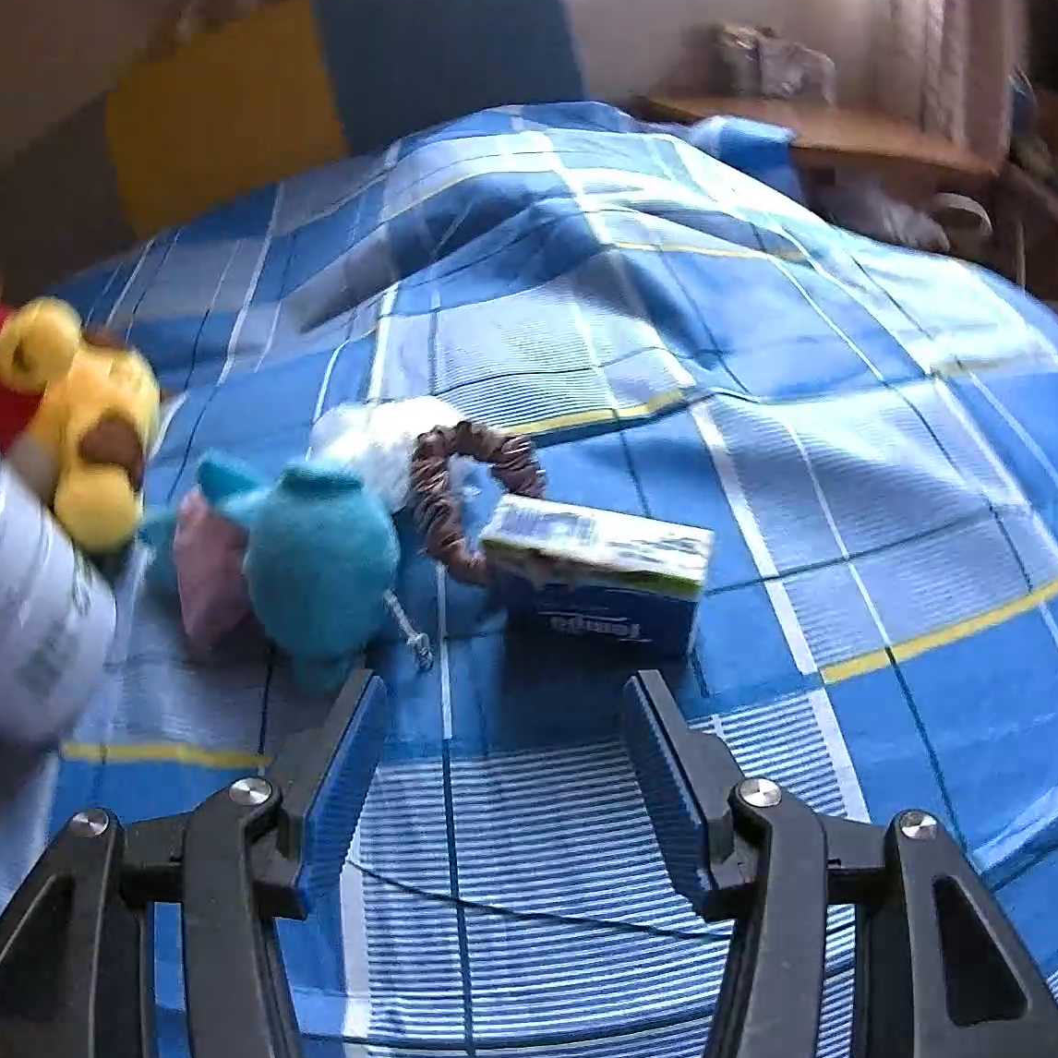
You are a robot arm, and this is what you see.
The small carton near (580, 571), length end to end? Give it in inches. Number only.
2.8

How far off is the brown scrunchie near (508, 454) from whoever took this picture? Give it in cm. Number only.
22.5

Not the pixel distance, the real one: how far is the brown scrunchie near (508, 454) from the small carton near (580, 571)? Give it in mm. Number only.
69

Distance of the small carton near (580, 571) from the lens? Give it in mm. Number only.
175

